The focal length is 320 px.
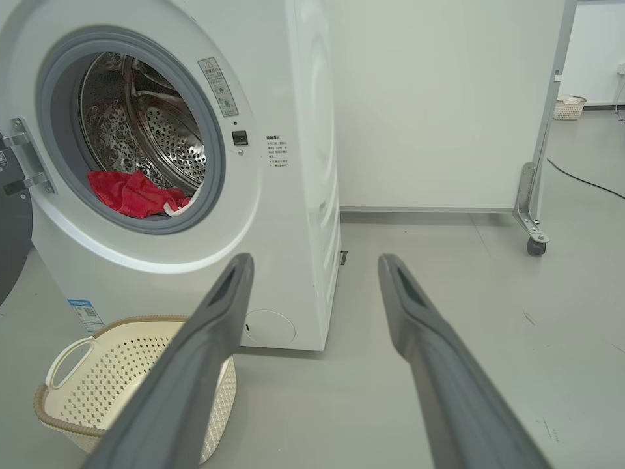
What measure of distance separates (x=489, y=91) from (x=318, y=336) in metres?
0.85

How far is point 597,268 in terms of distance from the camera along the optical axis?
2.973 ft

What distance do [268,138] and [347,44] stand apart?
2.138 feet

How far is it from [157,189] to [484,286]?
0.86 meters

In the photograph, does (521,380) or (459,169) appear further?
(459,169)

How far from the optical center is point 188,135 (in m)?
0.85

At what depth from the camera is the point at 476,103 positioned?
972 mm

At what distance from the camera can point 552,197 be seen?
53.45 inches

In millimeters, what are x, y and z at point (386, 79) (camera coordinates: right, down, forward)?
(215, -459, 981)

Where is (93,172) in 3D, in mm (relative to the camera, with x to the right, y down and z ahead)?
(-436, -124, 617)

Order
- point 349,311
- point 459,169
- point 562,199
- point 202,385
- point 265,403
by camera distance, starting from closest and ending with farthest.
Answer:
point 202,385 → point 265,403 → point 349,311 → point 459,169 → point 562,199

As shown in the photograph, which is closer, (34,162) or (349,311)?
(34,162)

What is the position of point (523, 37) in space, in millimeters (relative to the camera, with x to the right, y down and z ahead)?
(563, -527, 883)

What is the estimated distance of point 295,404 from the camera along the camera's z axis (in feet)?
1.96

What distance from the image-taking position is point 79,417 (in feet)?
1.70

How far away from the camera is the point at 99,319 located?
0.72 meters

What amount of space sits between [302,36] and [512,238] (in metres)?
0.97

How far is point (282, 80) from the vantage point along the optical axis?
440mm

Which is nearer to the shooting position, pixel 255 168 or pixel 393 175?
pixel 255 168

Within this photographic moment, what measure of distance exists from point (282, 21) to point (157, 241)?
1.430 ft

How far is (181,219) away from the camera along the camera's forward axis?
57.7cm

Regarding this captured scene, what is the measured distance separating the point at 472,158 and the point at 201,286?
91.0 centimetres

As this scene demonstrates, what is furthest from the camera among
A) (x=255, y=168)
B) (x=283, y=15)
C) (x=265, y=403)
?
(x=265, y=403)
